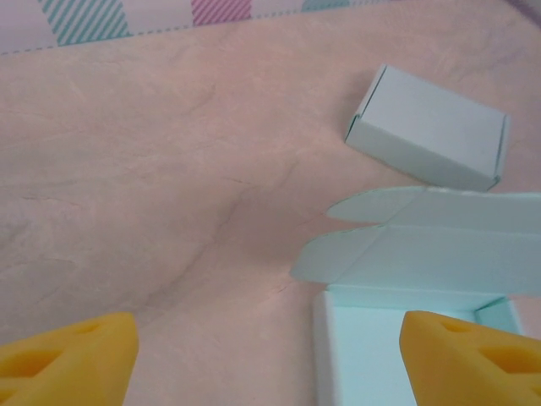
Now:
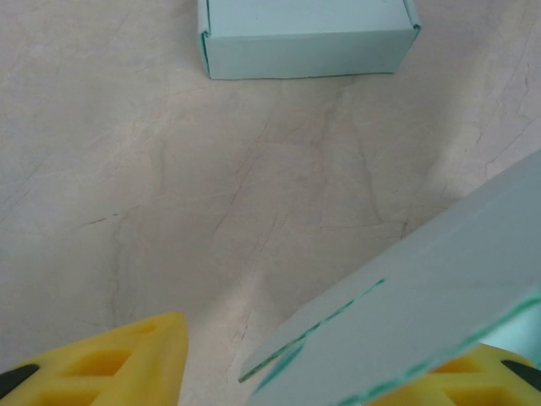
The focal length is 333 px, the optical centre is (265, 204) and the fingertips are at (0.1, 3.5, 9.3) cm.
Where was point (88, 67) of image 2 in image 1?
[278, 101]
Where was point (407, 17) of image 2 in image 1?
[494, 168]
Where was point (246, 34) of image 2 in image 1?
[381, 128]
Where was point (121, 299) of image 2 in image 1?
[226, 227]
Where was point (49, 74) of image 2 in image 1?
[255, 94]
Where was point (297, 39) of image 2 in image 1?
[411, 146]
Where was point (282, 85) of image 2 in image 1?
[386, 170]
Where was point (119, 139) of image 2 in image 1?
[273, 146]
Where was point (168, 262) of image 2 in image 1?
[262, 224]
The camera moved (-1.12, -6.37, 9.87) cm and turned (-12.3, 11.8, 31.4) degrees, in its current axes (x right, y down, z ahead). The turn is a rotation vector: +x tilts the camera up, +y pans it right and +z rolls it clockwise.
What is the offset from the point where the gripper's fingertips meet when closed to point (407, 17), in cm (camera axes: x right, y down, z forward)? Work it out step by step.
Same point in image 1: (494, 168)
Lens distortion: small
With the camera's turn undone = (494, 168) rotated by (12.3, -11.8, -31.4) degrees = (353, 7)
Disparity in x = 353 − 407 = -54 px
Pixels from centre = 353 − 265 = 88 px
Depth = (focal length × move right − pixels from centre × move ahead) / disparity = (333 × (-1.12) − 88 × 9.87) / (-54) = (-372.96 − 868.56) / (-54) = -1241.52 / (-54) = 23.0 cm
Right of the camera ≈ 10.0 cm
Down from the camera ≈ -13.1 cm
Offset = (right, down, depth) − fingertips = (10.0, -13.1, 23.0) − (0.1, 3.5, 9.3) = (9.9, -16.6, 13.7) cm
If I closed now, would that point be between the fingertips? no
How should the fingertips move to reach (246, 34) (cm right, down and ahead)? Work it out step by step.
Same point in image 1: (381, 128)
Lens distortion: small, but the shift is too small to rely on once the turn is undone
Estimated depth ≈ 21.9 cm
Right of the camera = (x − centre x) × depth / focal length = (246 − 265) × 21.9 / 333 = -1.2 cm
Down from the camera = (y − centre y) × depth / focal length = (34 − 204) × 21.9 / 333 = -11.2 cm
Offset = (right, down, depth) − fingertips = (-1.2, -11.2, 21.9) − (0.1, 3.5, 9.3) = (-1.3, -14.7, 12.6) cm
If I closed now, would that point be between the fingertips? no
